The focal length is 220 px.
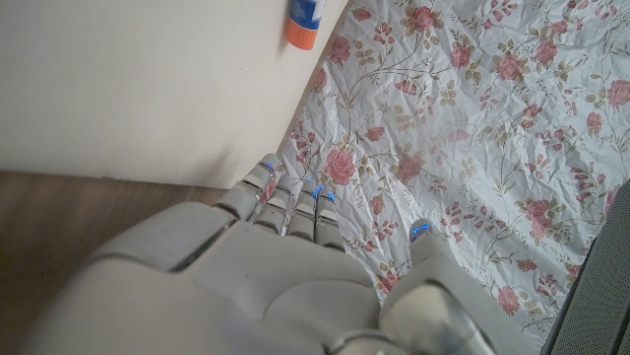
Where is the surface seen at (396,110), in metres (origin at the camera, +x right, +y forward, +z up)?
(0.192, 0.545, 0.170)

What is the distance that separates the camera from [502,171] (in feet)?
1.84

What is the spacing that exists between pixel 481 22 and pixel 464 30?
4.3cm

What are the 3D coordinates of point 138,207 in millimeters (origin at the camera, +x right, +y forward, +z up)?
(-108, 132, -12)

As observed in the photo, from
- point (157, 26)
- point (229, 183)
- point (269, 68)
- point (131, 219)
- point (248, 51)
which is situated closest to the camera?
point (157, 26)

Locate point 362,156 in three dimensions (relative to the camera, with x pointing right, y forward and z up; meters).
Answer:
(0.112, 0.561, 0.068)

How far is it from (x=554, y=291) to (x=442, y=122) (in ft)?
1.66

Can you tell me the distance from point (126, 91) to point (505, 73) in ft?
2.38

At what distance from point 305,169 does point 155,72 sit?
0.46 m

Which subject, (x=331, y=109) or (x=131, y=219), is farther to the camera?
(x=331, y=109)

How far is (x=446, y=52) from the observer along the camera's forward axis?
1.772 feet

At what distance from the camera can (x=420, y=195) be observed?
56.6cm

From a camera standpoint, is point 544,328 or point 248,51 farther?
point 544,328

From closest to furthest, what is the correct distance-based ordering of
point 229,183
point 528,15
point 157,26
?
point 157,26, point 229,183, point 528,15

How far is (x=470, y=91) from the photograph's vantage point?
0.55 m

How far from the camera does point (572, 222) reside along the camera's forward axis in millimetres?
563

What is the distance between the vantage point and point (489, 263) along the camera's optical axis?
0.58 metres

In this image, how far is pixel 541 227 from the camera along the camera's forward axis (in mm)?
575

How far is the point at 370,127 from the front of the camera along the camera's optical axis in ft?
1.82

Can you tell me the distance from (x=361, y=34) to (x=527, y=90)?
16.63 inches

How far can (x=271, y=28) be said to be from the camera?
0.17 metres

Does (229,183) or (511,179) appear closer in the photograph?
(229,183)

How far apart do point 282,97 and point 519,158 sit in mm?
620
